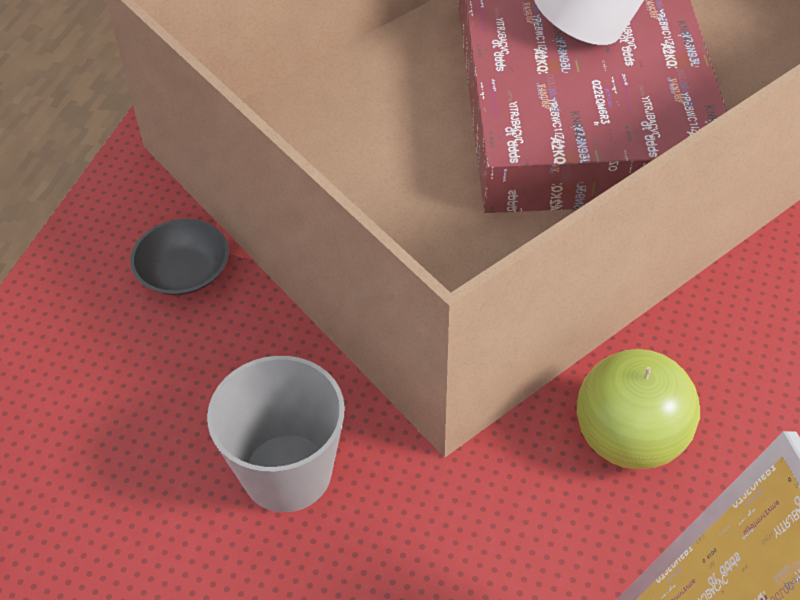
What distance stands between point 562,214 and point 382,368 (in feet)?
0.739

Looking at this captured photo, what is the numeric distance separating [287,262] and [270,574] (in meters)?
0.230

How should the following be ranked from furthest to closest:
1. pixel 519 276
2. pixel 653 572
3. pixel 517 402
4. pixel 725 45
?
pixel 725 45 → pixel 517 402 → pixel 519 276 → pixel 653 572

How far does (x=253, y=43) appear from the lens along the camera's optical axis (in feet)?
3.217

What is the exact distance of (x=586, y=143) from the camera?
2.936 feet

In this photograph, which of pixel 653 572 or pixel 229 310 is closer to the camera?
pixel 653 572

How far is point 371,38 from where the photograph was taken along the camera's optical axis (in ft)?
3.489

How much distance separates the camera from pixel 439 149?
970mm

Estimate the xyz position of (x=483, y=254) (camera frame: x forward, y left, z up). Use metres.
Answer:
(0.896, -0.066, 0.036)

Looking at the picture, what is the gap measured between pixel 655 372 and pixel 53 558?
41.1cm

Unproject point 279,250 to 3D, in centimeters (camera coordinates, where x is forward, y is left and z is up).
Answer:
(83.9, 8.9, 3.7)

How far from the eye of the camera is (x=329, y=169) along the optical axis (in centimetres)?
95.7

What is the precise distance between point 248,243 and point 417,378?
0.698 ft

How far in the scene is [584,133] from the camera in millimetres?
902

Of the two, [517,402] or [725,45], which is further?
[725,45]

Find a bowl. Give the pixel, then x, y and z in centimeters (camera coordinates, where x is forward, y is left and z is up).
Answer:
(179, 256), at (89.8, 17.4, 3.4)

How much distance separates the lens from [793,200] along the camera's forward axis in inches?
36.34

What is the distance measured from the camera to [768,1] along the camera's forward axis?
1089 mm
